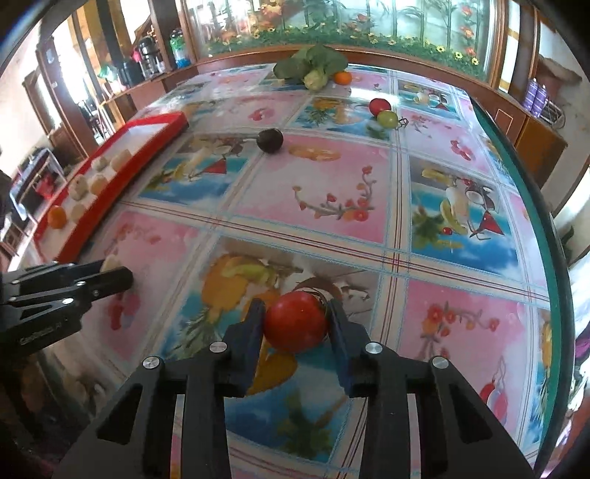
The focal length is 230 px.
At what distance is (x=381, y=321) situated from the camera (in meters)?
0.13

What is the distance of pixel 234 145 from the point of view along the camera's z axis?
245 millimetres

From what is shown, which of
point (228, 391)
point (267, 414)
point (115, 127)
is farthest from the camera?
point (115, 127)

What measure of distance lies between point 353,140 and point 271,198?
0.405 ft

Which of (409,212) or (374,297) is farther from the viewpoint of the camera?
(409,212)

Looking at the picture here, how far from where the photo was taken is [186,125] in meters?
0.29

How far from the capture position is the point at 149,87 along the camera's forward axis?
3.363ft

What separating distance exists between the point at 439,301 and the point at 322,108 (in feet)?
0.95

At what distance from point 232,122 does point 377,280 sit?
283mm

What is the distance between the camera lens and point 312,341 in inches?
3.99

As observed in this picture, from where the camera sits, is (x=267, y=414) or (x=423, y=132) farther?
(x=423, y=132)

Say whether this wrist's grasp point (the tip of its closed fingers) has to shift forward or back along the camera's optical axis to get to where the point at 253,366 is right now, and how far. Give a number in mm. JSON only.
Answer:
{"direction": "back", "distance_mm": 51}

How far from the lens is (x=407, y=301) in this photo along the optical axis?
131 millimetres

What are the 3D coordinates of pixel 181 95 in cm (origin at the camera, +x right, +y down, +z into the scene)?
(-27.9, -37.7, 42.7)

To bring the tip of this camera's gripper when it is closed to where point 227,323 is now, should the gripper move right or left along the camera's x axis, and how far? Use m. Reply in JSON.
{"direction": "left", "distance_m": 0.043}

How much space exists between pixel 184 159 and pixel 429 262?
0.28m

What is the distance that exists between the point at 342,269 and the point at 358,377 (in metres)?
0.09

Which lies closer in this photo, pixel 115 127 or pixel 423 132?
pixel 423 132

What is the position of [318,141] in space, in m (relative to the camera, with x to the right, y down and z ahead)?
(0.028, -0.117, 0.233)

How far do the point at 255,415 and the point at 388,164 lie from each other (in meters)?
0.24

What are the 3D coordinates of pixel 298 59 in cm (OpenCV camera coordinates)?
(1.0, -34.2, 31.2)

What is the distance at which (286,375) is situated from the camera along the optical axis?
114mm

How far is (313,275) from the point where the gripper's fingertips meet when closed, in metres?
0.03

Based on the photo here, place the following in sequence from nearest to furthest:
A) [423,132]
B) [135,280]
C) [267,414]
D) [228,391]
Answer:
[228,391]
[267,414]
[135,280]
[423,132]

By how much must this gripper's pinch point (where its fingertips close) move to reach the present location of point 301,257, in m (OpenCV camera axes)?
(0.005, -0.029, 0.027)

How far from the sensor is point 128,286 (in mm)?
144

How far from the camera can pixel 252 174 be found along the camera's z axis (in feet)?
0.69
